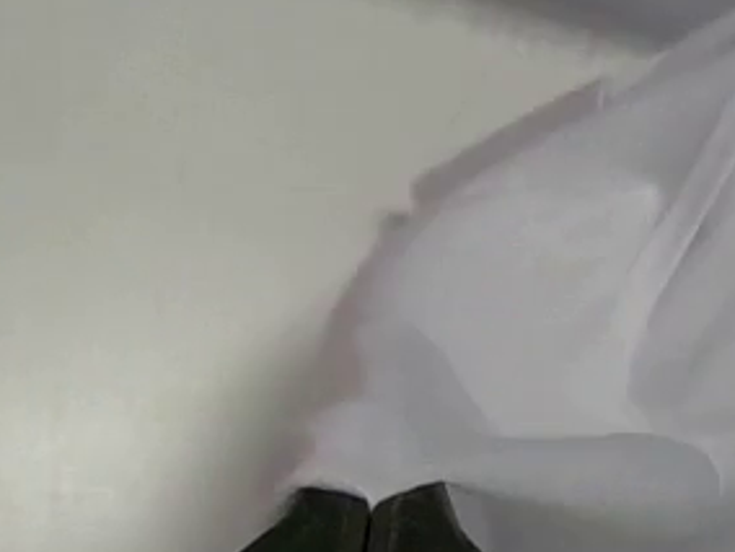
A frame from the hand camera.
Estimate the camera's range to point x=658, y=42. Reply in plain English. Answer: From the viewpoint of this photo, point x=658, y=42 is 25.8 inches away.
How far is point x=78, y=84 from point x=306, y=322? Reply in plain English. Answer: Point x=78, y=84 and point x=306, y=322 are 6.7 inches apart.
Is it the case that point x=456, y=120 is closer to the camera than point x=91, y=276? (yes/no) Answer: no
